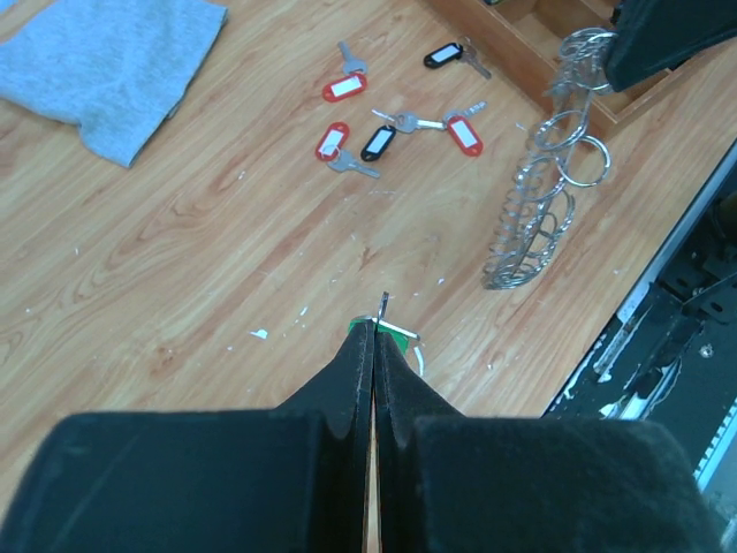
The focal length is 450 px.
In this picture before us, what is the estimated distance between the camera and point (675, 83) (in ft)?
1.523

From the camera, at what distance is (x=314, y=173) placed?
44.1 cm

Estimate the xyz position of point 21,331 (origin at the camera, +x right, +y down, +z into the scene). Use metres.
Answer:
(-0.308, 0.044, 0.386)

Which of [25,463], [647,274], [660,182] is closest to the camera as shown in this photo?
[25,463]

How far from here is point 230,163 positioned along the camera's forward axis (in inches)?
17.44

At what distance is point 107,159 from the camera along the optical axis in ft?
1.437

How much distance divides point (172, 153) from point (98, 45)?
0.478 feet

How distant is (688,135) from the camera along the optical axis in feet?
1.531

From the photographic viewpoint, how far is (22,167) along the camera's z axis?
0.436 meters

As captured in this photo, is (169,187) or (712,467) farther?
(169,187)

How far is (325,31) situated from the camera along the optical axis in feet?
1.636

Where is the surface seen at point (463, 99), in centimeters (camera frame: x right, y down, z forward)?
(9.3, -19.1, 47.4)

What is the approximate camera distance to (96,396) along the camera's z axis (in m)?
0.370

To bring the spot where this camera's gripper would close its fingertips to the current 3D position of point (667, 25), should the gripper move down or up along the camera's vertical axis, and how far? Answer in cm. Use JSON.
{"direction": "up", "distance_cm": 11.5}

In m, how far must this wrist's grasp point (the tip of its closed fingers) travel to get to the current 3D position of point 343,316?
0.250

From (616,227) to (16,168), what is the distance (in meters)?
0.588

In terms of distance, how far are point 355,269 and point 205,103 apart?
0.241m

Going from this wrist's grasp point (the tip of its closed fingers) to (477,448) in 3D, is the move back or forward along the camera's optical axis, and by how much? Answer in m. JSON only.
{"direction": "back", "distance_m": 0.116}

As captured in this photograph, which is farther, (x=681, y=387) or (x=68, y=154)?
(x=68, y=154)

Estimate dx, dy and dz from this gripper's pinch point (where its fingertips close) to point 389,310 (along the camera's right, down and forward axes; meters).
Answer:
(0.013, 0.008, 0.251)

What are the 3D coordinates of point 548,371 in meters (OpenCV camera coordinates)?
(0.149, 0.078, 0.386)

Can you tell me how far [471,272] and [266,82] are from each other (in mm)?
294

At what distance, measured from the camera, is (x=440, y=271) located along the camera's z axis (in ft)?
1.353

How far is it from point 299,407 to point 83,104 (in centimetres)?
47.8

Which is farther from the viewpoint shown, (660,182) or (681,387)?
(660,182)

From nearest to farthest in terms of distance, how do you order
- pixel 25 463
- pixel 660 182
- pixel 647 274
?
pixel 25 463 → pixel 647 274 → pixel 660 182

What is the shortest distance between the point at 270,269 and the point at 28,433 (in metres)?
0.234
